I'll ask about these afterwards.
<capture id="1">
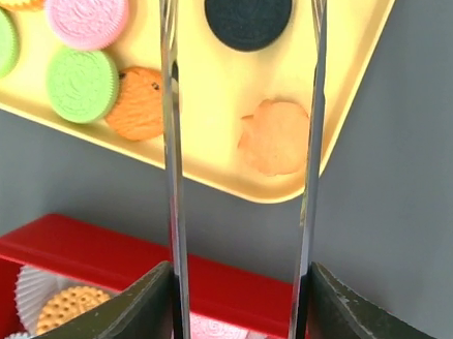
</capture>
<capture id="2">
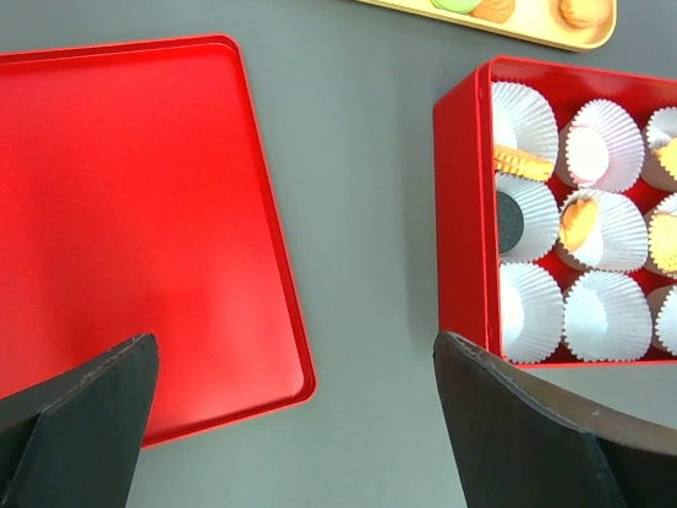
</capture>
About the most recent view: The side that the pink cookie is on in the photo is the right.
